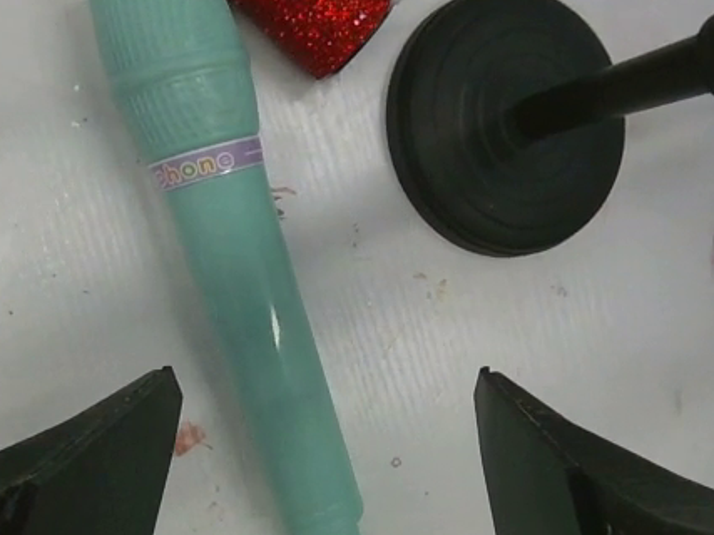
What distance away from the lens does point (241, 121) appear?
205 mm

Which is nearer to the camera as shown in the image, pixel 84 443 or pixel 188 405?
pixel 84 443

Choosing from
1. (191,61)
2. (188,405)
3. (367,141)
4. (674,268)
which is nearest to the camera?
(191,61)

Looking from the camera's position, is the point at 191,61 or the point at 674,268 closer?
the point at 191,61

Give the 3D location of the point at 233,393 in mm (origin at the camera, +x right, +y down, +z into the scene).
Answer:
(-46, 47, 242)

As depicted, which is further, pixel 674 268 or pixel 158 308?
pixel 674 268

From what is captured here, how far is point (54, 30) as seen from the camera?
21.9 centimetres

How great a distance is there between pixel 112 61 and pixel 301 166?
7.8 cm

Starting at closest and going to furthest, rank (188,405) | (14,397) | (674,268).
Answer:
(14,397)
(188,405)
(674,268)

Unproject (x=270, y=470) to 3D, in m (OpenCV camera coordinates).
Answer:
(-0.031, 0.072, 0.226)

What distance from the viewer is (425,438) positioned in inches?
10.69

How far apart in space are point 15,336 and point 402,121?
0.518ft

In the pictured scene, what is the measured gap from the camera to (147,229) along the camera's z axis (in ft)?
0.757

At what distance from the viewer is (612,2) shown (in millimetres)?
303

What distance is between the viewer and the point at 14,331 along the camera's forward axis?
0.215m

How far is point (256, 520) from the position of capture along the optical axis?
0.246 meters

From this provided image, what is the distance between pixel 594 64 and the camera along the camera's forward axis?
0.283m

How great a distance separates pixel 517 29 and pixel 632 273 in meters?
0.126

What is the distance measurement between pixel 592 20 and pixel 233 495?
25.5 cm

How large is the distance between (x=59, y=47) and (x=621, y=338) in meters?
0.264

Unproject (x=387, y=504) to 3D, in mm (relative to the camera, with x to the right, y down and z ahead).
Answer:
(12, 98, 266)

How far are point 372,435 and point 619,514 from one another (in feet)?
0.652

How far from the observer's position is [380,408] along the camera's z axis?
0.866 ft
